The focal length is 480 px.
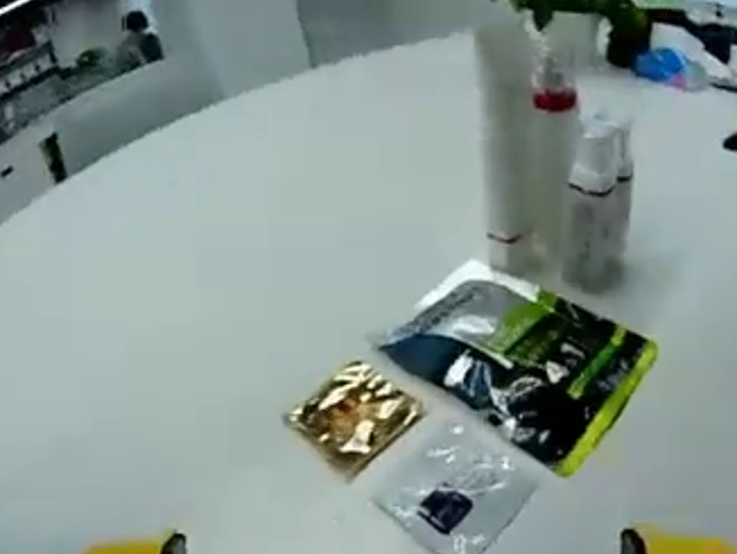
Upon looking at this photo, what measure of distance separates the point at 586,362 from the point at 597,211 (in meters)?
0.10

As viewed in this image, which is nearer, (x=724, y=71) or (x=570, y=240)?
(x=570, y=240)

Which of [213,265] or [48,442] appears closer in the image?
[48,442]

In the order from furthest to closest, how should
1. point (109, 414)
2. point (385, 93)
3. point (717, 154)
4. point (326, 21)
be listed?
point (326, 21) → point (385, 93) → point (717, 154) → point (109, 414)

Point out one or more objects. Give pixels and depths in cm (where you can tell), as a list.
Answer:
- white round table (139, 299): 42.0 cm
- clear sachet (455, 496)
- gold sachet (353, 417): 27.2 cm

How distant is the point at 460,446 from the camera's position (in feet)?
0.80

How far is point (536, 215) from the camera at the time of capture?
13.64 inches

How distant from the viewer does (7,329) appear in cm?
43.8

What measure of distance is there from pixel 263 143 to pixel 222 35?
87.32 inches

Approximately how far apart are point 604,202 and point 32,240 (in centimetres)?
78.1

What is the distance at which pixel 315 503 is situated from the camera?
0.23m

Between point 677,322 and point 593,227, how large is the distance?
9.2 centimetres

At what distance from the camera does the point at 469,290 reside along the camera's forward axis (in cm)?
34.5

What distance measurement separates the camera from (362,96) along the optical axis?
841mm

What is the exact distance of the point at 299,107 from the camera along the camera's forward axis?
0.86 metres

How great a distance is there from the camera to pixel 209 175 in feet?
2.12

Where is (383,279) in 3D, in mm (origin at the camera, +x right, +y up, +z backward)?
(12, -2, -376)

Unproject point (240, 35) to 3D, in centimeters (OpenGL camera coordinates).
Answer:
(-76.2, 145.7, -252.5)
